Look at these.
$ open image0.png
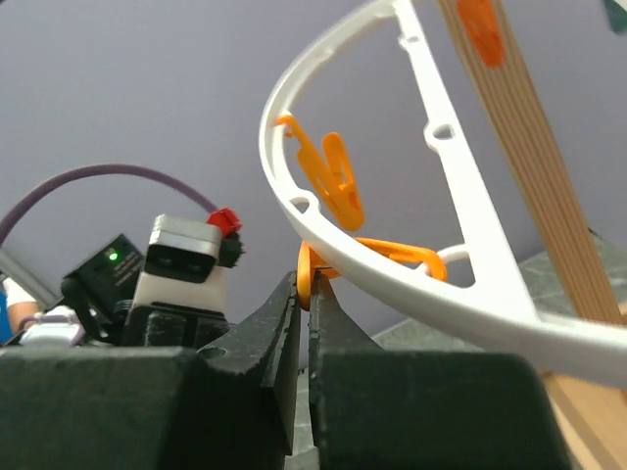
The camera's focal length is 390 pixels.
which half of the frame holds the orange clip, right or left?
right
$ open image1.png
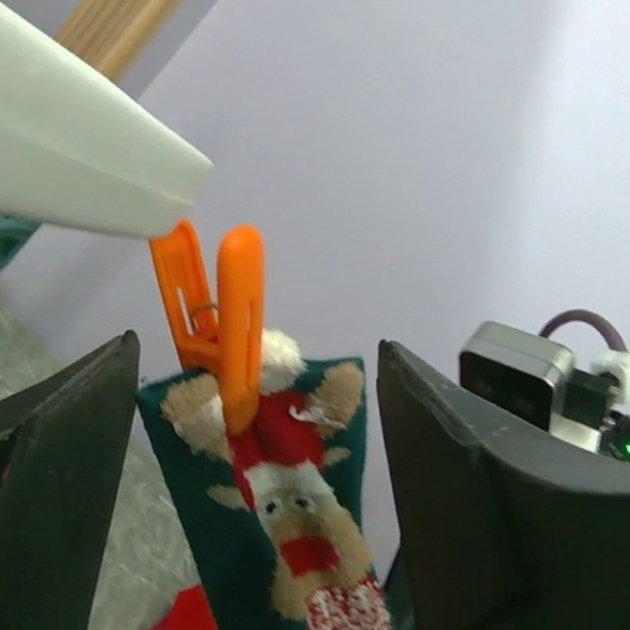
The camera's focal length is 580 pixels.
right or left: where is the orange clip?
left
